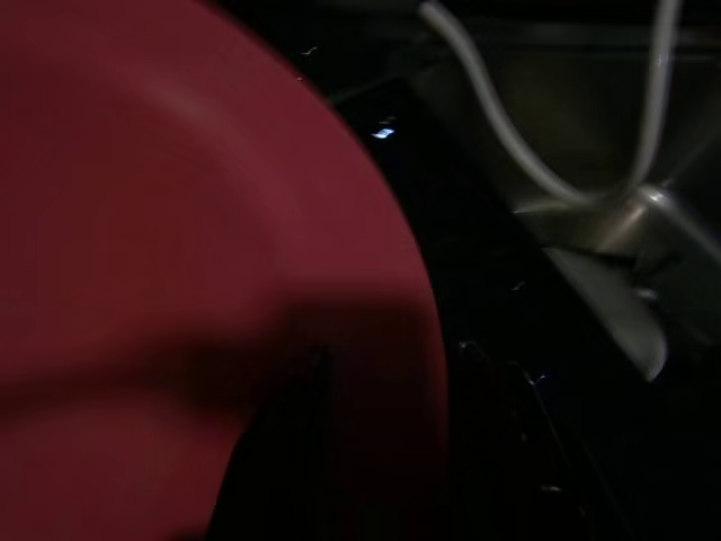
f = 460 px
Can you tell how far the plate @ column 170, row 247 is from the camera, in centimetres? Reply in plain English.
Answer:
The distance between the lens and the plate @ column 170, row 247 is 11.1 cm.
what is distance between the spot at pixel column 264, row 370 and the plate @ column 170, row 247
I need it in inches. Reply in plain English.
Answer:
The segment joining the spot at pixel column 264, row 370 and the plate @ column 170, row 247 has a length of 1.5 in.
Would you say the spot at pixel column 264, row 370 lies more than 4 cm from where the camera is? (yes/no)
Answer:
Yes
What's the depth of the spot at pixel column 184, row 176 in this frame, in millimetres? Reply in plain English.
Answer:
Seen from the camera, the spot at pixel column 184, row 176 lies at a depth of 113 mm.
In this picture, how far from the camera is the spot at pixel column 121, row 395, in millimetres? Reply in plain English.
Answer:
The distance from the camera to the spot at pixel column 121, row 395 is 104 mm.
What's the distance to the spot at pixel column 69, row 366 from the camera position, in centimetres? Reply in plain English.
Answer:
The distance from the camera to the spot at pixel column 69, row 366 is 10.3 cm.
